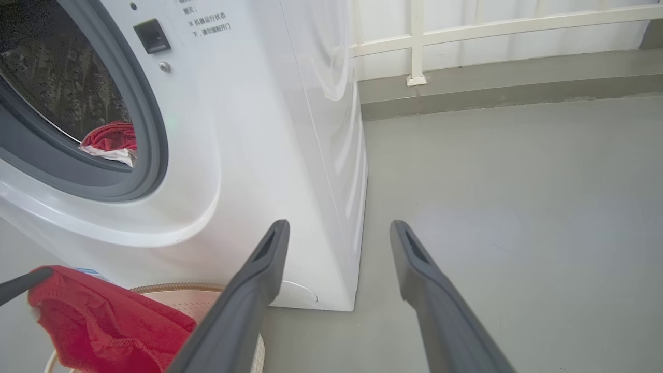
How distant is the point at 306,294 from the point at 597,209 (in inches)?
22.81

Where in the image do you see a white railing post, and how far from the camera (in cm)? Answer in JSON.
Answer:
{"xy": [416, 77], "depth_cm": 87.8}

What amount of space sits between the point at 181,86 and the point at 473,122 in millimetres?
836

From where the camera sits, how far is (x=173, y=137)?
24.9 centimetres

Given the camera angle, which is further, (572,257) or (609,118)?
(609,118)

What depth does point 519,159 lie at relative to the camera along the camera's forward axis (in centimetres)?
62.9

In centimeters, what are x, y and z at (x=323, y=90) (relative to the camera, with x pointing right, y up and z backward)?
(-0.8, 10.7, -28.5)

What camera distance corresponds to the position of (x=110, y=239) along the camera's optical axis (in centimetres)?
38.0

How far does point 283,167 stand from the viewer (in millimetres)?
226

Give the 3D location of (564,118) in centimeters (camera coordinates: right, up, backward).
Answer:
(67.6, 19.3, -71.1)

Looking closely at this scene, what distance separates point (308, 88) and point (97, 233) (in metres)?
0.407

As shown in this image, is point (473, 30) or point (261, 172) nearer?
point (261, 172)

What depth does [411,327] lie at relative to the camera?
1.307ft

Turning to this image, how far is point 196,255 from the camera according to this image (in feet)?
1.188

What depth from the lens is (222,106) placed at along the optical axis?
0.195m

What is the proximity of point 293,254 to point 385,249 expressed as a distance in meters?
0.256

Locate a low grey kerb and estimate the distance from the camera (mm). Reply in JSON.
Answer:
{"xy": [491, 98], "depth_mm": 802}

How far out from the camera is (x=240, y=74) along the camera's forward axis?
0.175 m

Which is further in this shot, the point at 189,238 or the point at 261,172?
the point at 189,238
